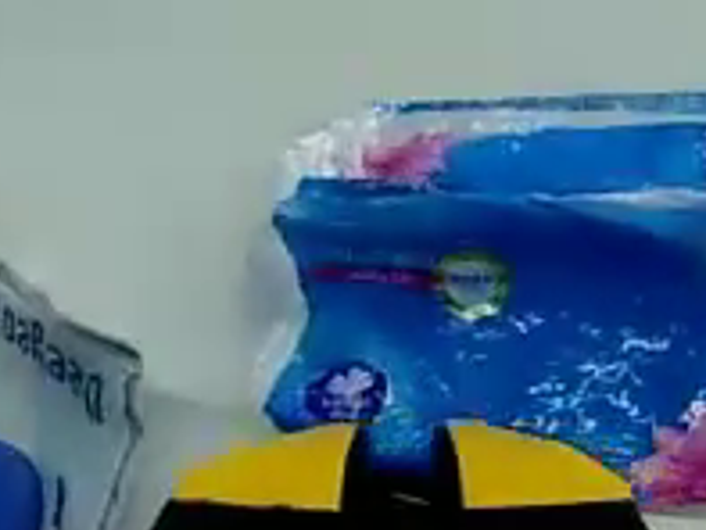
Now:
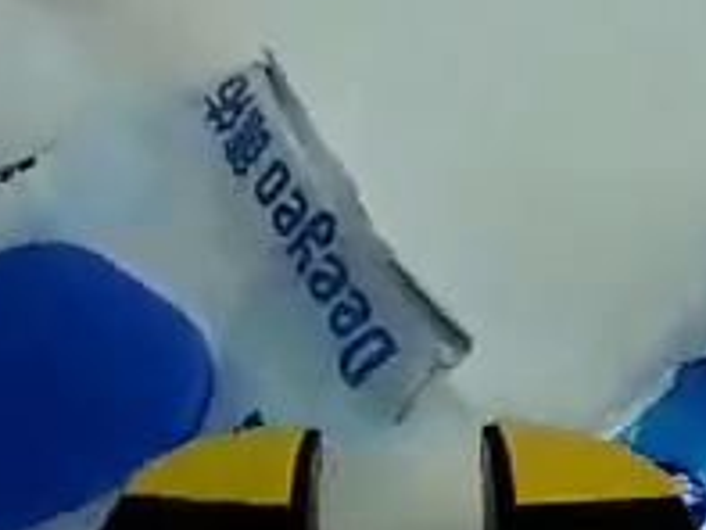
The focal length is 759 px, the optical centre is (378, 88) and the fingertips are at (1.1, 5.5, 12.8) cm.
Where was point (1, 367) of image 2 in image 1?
out of view
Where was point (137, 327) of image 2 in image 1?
out of view
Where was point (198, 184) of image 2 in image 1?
out of view
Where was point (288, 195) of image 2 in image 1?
[17, 326]
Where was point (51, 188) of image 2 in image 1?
out of view
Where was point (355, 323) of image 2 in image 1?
[80, 381]
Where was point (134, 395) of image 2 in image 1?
out of view
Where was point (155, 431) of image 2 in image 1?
[14, 522]
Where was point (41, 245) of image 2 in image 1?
out of view
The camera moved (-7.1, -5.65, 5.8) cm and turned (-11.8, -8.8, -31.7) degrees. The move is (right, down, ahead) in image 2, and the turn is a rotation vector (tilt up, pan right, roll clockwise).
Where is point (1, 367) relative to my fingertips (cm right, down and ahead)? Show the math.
In image 1: out of view, so can't triangulate
Estimated depth: about 16.7 cm
Right of the camera: about -9.6 cm
Down from the camera: about 7.1 cm
Offset = (right, down, depth) - fingertips = (-9.6, 7.1, 16.7) - (1.1, 5.5, 12.8) = (-10.7, 1.6, 3.9) cm
Would closing now pinch that exact spot? no
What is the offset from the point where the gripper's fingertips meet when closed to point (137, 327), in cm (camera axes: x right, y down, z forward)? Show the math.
In image 1: out of view, so can't triangulate
Estimated depth: about 17.1 cm
Right of the camera: about -5.8 cm
Down from the camera: about 5.8 cm
Offset = (right, down, depth) - fingertips = (-5.8, 5.8, 17.1) - (1.1, 5.5, 12.8) = (-6.9, 0.3, 4.3) cm
Would closing now pinch that exact spot? no
